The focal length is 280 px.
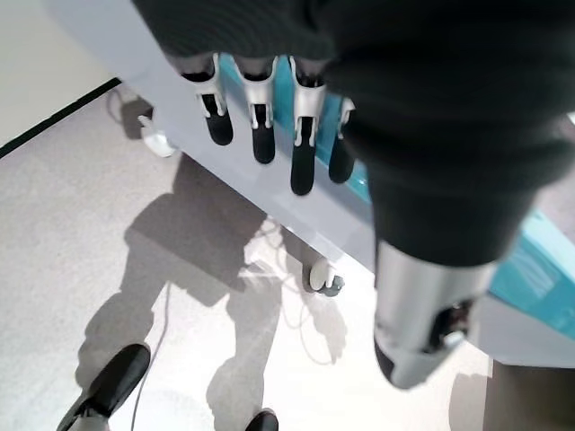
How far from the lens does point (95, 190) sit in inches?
22.89

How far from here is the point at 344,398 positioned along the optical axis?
65.1 centimetres

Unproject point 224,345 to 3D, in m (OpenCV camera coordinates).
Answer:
(-0.124, 0.224, 0.577)

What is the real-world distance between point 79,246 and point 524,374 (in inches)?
54.22

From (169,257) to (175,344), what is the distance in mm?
177

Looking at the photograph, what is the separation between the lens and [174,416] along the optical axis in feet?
1.647

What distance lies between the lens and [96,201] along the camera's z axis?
576 millimetres

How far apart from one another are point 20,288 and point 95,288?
11.1 centimetres

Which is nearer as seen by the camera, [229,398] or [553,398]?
[229,398]

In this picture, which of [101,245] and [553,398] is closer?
[101,245]

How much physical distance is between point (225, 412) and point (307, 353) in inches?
8.41

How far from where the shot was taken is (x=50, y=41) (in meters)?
0.459

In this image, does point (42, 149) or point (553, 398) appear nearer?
point (42, 149)

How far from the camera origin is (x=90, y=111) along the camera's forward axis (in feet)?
2.015

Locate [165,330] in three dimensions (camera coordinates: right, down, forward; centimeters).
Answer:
(-23.1, 18.2, 54.5)

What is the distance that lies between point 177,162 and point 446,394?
0.952 meters

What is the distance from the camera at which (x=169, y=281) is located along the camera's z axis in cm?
57.6

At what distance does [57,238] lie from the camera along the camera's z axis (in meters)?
0.529

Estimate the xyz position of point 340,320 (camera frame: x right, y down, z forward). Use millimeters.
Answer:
(149, 213, 718)

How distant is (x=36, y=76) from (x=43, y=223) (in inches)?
10.11

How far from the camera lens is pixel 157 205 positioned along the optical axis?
0.618 metres
